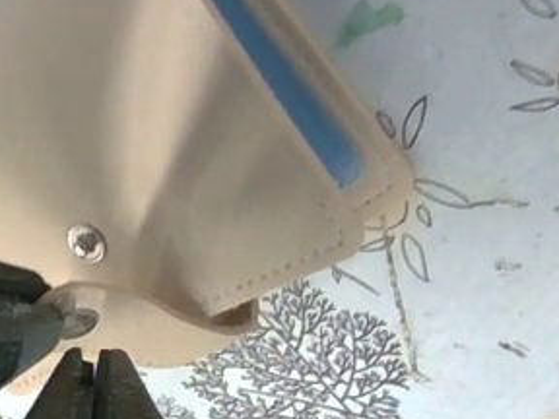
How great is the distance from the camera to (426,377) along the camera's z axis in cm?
18.3

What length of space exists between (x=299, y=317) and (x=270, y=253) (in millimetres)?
40

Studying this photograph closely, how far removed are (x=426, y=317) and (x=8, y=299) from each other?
0.279 ft

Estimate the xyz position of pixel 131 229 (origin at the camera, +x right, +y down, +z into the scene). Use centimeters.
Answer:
(-2.6, 0.4, 14.7)

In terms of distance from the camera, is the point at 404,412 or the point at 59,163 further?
the point at 404,412

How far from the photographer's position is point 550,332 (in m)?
0.169

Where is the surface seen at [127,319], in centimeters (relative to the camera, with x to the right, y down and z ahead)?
(-2.8, 2.0, 15.4)

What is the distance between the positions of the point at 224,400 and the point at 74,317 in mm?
67

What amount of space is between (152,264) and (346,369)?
5.9 centimetres

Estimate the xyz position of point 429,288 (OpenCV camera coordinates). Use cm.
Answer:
(2.8, 1.6, 17.3)

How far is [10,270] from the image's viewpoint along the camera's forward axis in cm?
13.9

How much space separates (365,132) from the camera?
161 millimetres

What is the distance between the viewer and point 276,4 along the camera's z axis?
0.154 meters

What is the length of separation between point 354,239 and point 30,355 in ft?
0.197

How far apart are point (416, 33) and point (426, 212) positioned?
0.111 feet

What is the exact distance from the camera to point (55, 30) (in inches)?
5.84

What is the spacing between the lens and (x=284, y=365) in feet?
0.635

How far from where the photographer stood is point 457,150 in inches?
6.22

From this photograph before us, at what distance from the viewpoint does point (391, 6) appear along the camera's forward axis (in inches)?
5.89

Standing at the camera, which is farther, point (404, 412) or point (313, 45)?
point (404, 412)

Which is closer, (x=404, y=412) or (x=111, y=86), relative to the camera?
(x=111, y=86)
